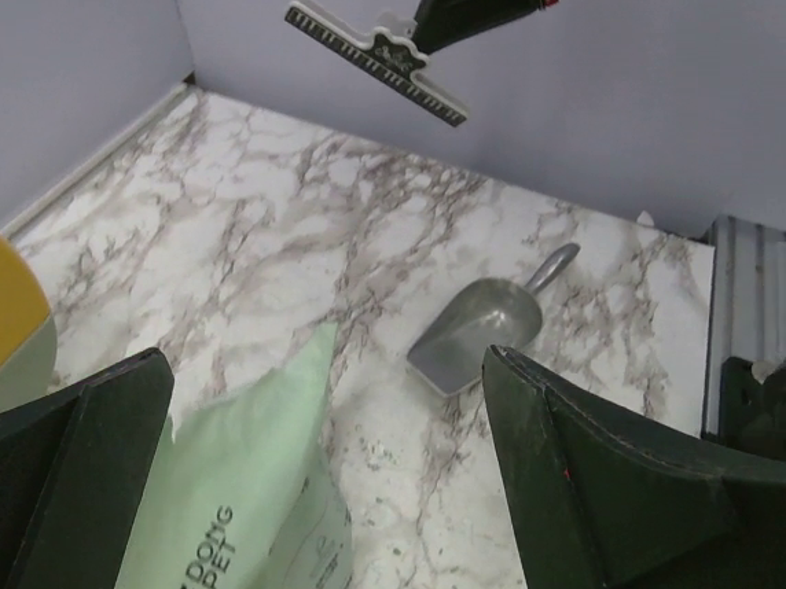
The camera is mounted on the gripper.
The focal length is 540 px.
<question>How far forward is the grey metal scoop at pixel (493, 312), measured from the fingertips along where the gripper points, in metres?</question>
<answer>0.246 metres from the fingertips.</answer>
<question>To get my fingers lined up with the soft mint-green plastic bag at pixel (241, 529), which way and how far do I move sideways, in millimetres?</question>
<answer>It comes to 39 millimetres to the left.</answer>
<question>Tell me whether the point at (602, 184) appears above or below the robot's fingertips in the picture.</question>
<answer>The point at (602, 184) appears above the robot's fingertips in the picture.</answer>
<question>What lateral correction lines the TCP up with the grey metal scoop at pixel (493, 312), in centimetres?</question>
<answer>Should be 15.1 centimetres to the right.</answer>
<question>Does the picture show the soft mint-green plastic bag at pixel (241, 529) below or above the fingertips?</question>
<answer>In the picture, the soft mint-green plastic bag at pixel (241, 529) is below the fingertips.</answer>
